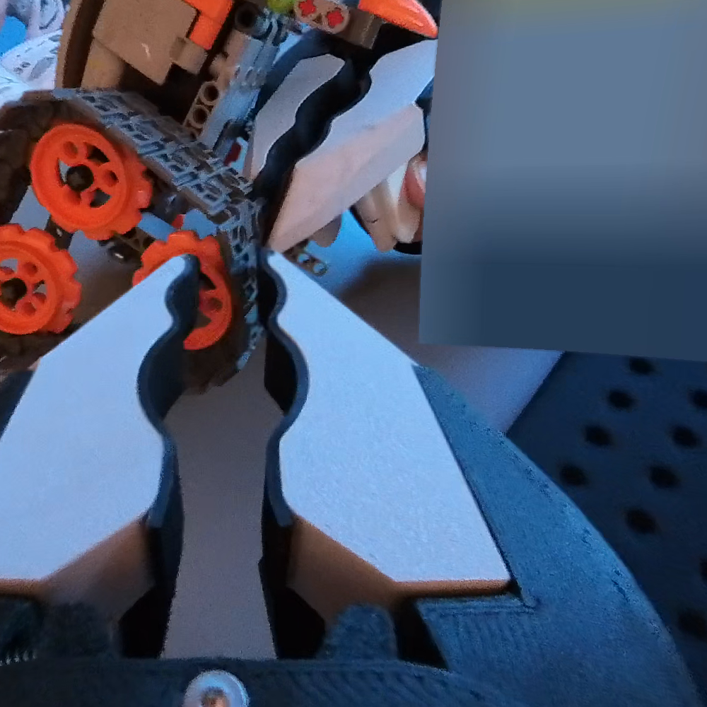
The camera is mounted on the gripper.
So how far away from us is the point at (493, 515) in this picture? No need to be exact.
3 inches.
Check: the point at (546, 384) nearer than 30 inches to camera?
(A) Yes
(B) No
A
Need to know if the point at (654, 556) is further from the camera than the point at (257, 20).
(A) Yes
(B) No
A
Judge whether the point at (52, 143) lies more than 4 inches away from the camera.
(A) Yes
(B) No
A
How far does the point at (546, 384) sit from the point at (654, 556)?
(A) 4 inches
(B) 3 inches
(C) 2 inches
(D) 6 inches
B
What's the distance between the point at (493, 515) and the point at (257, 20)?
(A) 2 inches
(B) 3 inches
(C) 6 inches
C
